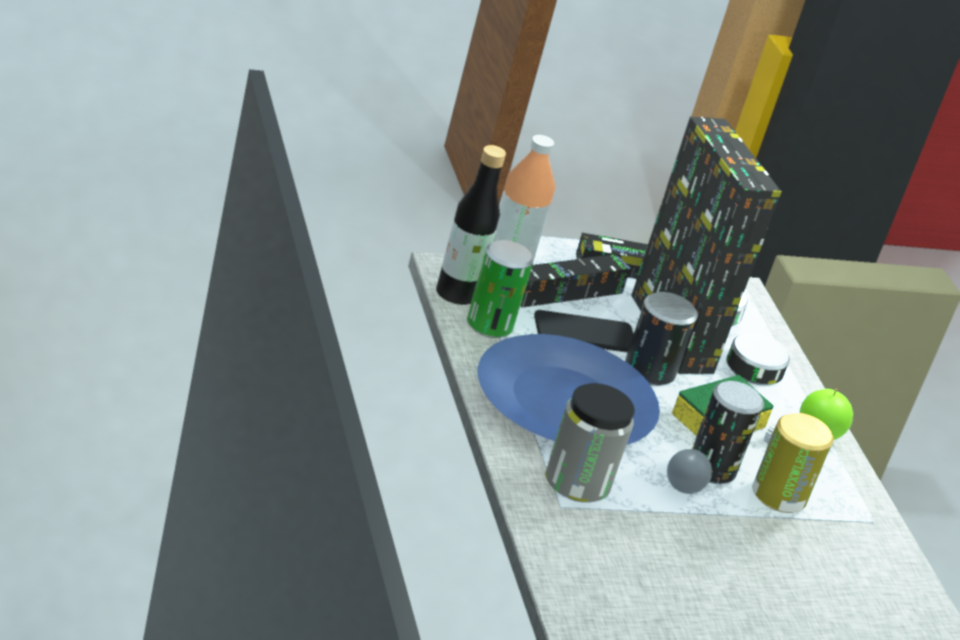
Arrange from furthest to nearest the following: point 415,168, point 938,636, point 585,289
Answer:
point 415,168, point 585,289, point 938,636

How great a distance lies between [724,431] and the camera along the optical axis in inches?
95.08

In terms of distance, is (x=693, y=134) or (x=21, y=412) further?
(x=21, y=412)

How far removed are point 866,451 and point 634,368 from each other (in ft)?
5.430

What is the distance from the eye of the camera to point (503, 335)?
8.608 ft

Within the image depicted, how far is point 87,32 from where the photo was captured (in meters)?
5.119

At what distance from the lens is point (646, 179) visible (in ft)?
16.950

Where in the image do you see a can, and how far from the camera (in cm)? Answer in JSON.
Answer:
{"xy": [792, 462], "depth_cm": 240.1}

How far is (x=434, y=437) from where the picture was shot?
398.7cm

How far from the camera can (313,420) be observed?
2.076 meters

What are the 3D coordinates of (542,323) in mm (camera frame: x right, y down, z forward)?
(87, 5, 2669)

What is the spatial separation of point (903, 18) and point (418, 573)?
164.1cm

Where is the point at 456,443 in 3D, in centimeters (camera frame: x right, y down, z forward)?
(-4.9, 25.6, 398.7)

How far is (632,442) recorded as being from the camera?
246.2 centimetres

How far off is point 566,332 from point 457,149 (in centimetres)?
231.8

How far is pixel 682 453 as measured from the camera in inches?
94.91

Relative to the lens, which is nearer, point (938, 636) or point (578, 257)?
point (938, 636)

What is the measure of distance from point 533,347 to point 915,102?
6.635 feet
